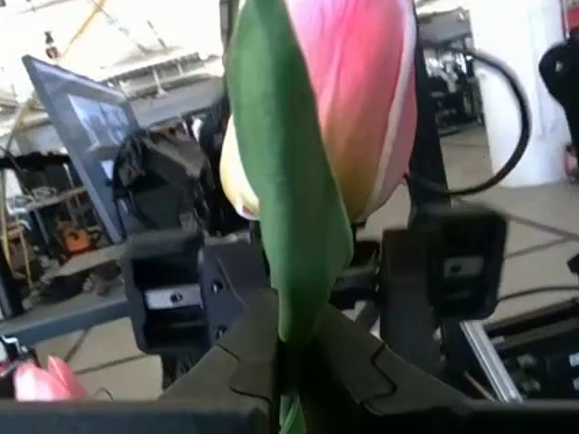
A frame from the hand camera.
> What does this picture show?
It shows a pink tulip with a green leaf held in my gripper, in a cluttered workshop-like room full of black equipment.
> Which is nearest the camera out of the held bud at 333,98 and the spot at pixel 481,236?
the held bud at 333,98
> The spot at pixel 296,312 from the held bud at 333,98, distance? Give it in m. Roughly is fine.
0.04 meters
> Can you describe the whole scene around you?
My black gripper is holding a pink and yellow tulip with a green leaf close to the camera. Behind it are black mechanical parts and cables, with a tilted monitor on the left and another pink flower at the lower left. The background looks like a cluttered workshop or lab with a pale floor and a white column.
> Let me know whether the spot at pixel 27,153 is farther from the camera than 0.4 meters. Return a boolean.
true
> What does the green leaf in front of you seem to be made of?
It seems to be made of fabric, like the leaf of an artificial flower.
> Camera-to-spot at pixel 151,142 range? Give it in m. Roughly is fine.
0.47 meters
